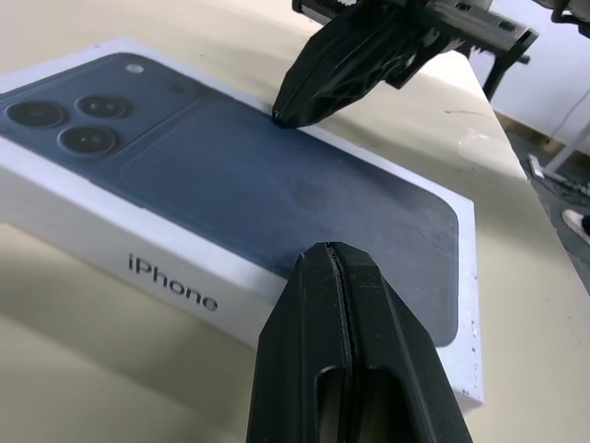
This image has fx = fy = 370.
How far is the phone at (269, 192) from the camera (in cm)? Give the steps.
True span: about 15.9 cm
Opposite edges: (37, 82), (457, 282)
Span in the image = sqrt((457 - 37)^2 + (282 - 82)^2) = 465 px
Depth = focal length * true span / span in the image = 370 * 15.9 / 465 = 12.7 cm
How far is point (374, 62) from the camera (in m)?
0.15
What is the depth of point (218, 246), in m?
0.10
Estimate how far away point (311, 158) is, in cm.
14.6
